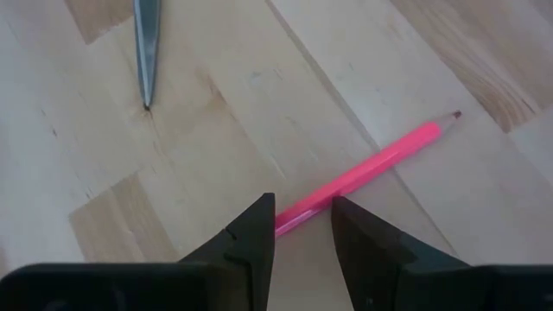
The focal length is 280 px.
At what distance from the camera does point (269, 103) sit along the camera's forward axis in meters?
0.12

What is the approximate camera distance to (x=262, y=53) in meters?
0.12

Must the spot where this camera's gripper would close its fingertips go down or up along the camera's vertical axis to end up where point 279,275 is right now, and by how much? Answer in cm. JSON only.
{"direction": "down", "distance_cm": 2.5}

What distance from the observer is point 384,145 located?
0.354 feet

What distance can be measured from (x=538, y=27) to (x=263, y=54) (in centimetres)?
10.9

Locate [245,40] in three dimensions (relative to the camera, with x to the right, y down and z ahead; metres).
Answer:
(-0.014, -0.051, 0.122)

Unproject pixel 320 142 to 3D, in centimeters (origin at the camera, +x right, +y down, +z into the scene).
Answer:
(1.7, -0.6, 11.1)

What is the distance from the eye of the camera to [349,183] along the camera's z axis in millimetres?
105

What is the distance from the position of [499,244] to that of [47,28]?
8.44 inches

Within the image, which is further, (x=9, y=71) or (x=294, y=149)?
(x=9, y=71)

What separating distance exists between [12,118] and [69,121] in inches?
1.15

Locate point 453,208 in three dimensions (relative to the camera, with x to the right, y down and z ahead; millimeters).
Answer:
(64, 19, 102)

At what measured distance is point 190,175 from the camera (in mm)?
115

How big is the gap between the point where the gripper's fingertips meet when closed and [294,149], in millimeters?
22

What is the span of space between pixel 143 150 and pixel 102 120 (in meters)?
0.03

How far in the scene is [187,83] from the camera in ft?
0.40

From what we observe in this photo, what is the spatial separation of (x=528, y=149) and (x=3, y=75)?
227 millimetres

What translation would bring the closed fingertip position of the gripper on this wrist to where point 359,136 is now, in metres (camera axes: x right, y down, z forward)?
(0.021, -0.027, 0.000)

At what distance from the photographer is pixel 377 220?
0.08 meters

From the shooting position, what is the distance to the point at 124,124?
12.1 cm

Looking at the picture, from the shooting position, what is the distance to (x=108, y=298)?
0.04 metres

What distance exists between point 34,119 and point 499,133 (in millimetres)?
196

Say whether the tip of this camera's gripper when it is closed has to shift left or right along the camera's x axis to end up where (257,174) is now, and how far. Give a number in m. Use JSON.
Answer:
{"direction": "left", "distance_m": 0.019}

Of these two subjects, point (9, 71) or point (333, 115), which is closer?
point (333, 115)
